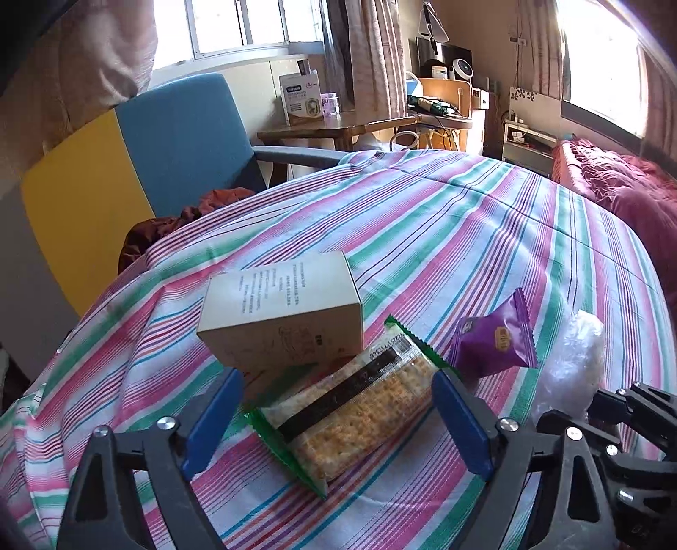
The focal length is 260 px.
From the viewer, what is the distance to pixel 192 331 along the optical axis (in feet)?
0.644

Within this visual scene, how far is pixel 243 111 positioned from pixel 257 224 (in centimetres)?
95.4

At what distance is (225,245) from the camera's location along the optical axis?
0.887ft

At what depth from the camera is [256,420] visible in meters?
0.118

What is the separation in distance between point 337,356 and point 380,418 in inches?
2.18

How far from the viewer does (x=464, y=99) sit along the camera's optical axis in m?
1.321

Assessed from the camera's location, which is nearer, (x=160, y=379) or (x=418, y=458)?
(x=418, y=458)

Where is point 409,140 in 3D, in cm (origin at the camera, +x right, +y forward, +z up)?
(31.1, 93.9, 66.4)

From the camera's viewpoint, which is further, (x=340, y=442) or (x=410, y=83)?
(x=410, y=83)

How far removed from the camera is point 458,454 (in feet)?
0.368

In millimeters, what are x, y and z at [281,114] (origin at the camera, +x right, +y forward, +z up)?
(-263, 1002, 865)

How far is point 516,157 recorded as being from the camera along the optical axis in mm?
1666

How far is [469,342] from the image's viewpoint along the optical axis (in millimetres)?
144

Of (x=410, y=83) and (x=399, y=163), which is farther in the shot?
(x=410, y=83)

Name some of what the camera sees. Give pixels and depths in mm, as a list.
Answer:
- striped cloth [465,220]: 274 mm

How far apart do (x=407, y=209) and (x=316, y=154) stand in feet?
1.260

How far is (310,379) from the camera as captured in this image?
6.32 inches

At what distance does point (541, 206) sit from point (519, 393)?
0.330 meters
